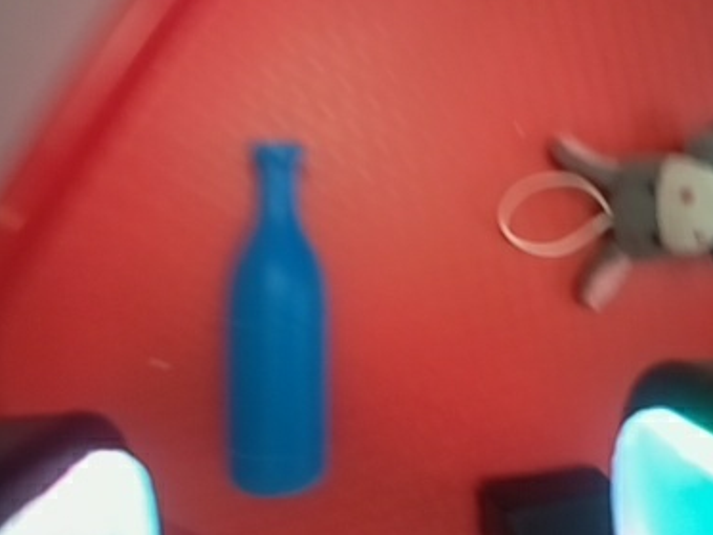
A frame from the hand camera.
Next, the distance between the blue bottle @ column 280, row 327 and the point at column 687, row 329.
About 16.5 cm.
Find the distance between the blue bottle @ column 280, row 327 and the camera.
About 19.2 cm.
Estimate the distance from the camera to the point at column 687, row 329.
About 24.6 cm.
